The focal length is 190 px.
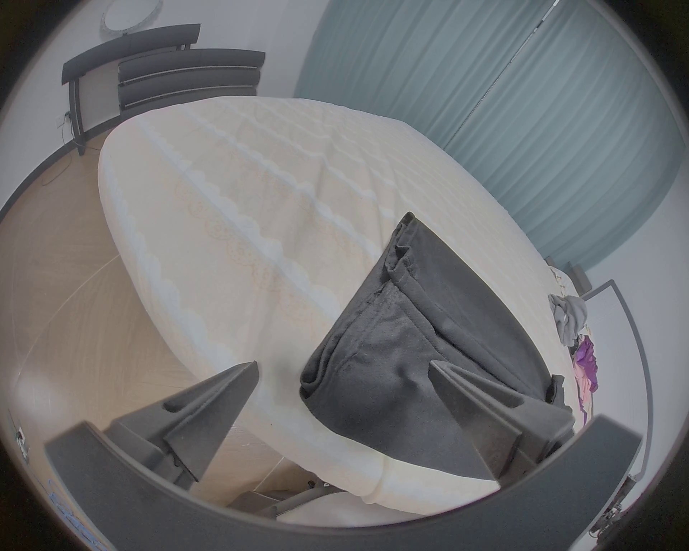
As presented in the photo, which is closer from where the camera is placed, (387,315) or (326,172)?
(387,315)

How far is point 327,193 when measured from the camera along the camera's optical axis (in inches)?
7.64

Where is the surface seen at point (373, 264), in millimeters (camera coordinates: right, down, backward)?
(27, -10, -168)

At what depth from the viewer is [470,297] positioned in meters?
0.18

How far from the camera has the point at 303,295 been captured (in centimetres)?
12.7

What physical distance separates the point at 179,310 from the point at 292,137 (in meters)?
0.28

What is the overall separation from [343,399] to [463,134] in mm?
1732

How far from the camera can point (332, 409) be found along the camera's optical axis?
0.309 ft

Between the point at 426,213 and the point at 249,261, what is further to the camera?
the point at 426,213

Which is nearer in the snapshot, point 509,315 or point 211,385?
point 211,385

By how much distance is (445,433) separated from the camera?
108 millimetres

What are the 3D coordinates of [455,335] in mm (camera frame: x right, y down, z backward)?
(100, 54, -147)

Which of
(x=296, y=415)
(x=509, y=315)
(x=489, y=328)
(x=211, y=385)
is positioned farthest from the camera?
(x=509, y=315)

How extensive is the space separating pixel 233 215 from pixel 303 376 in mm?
131

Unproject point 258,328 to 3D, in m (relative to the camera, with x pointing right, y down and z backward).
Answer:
(-0.051, 0.031, -0.104)

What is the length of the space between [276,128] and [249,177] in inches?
6.16

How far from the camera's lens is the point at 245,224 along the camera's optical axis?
0.14 meters

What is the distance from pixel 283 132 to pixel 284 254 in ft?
0.78

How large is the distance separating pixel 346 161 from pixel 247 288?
0.793ft

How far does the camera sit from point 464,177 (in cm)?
73.5

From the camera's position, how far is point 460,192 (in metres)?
0.48

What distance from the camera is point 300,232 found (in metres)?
0.15

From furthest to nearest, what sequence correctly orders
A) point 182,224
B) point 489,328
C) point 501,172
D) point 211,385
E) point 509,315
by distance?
1. point 501,172
2. point 509,315
3. point 489,328
4. point 182,224
5. point 211,385
